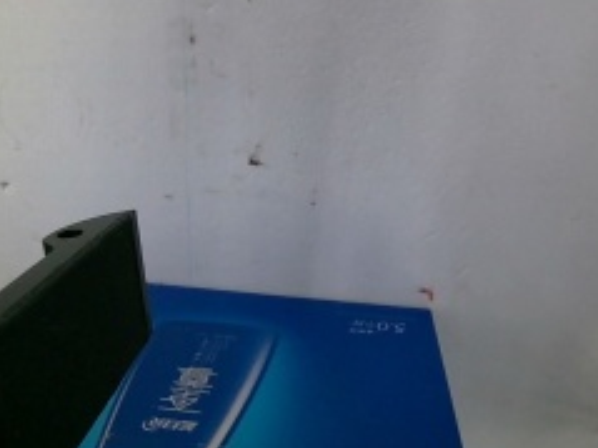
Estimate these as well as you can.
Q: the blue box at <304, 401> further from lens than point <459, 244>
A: nope
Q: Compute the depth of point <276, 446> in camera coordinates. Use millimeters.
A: 222 mm
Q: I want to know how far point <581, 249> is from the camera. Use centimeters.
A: 32.0 cm
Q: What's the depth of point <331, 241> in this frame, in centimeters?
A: 33.6 cm
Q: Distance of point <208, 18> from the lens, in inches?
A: 11.9 in
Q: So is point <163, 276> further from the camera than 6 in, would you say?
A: yep
